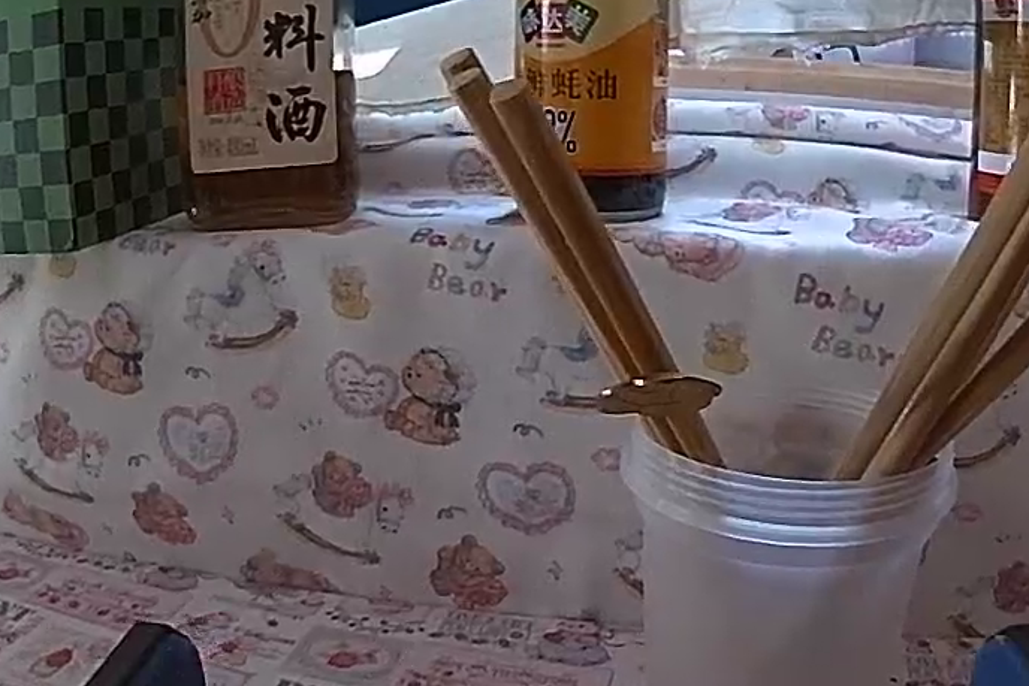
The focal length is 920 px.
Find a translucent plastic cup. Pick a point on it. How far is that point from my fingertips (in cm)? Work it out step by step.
Where the fingertips would meet: at (598, 616), depth ≈ 12.9 cm
Translucent plastic cup: at (778, 580), depth ≈ 22.9 cm
Ahead = object depth - fingertip depth = 22.9 - 12.9 = 10.0 cm
Right of the fingertips ≈ 4.7 cm
Down from the fingertips ≈ 1.9 cm
Straight-line distance = sqrt(ahead^2 + right^2 + down^2) = sqrt(10.0^2 + 4.7^2 + 1.9^2) = 11.2 cm
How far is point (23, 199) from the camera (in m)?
0.30
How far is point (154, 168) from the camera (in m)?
0.35
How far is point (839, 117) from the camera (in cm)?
40.6
